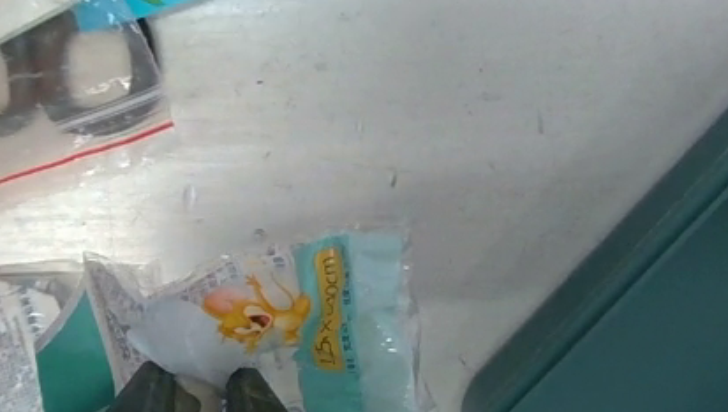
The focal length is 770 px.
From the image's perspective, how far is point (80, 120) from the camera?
7.62 inches

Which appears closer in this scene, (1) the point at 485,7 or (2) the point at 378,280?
(2) the point at 378,280

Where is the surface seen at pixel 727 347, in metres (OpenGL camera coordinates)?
(0.098, -0.040, -0.228)

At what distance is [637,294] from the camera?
0.726 feet

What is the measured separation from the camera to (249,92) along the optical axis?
0.653ft

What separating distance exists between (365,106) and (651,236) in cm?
8.1

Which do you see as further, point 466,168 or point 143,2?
point 466,168

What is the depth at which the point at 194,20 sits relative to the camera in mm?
193

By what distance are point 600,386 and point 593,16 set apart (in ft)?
0.327

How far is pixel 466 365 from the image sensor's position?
224 millimetres

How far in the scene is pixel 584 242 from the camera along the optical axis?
218 millimetres

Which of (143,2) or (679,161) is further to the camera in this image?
(679,161)

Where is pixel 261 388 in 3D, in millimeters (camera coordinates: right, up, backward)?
(-17, -29, -122)

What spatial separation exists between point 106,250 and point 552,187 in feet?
0.395

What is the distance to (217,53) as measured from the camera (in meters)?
0.196

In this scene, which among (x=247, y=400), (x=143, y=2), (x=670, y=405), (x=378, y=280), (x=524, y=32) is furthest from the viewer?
(x=670, y=405)

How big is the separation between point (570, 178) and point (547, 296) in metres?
0.033

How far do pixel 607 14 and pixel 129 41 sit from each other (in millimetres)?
117

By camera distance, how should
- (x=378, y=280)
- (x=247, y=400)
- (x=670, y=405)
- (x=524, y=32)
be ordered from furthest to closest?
(x=670, y=405) → (x=524, y=32) → (x=378, y=280) → (x=247, y=400)

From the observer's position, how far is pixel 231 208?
0.206m

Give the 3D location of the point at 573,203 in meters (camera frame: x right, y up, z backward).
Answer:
(0.053, 0.000, -0.215)

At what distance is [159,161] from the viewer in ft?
0.657

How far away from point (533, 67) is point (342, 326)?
0.100 metres
